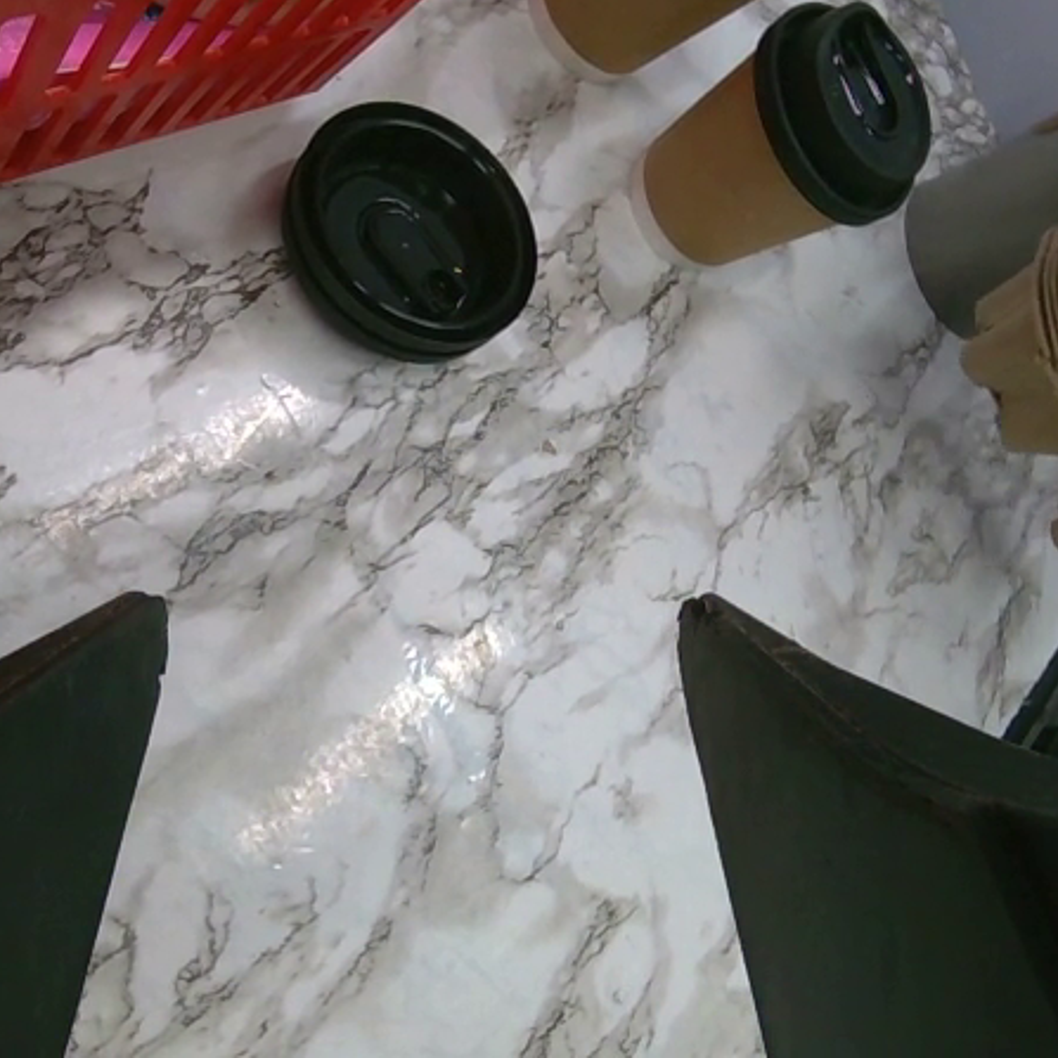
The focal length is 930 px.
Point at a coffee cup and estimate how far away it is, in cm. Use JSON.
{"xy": [813, 140], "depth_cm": 34.0}
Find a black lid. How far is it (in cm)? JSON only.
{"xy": [408, 223], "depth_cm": 33.1}
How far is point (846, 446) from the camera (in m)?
0.48
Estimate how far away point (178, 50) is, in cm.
23.3
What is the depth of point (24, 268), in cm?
27.3
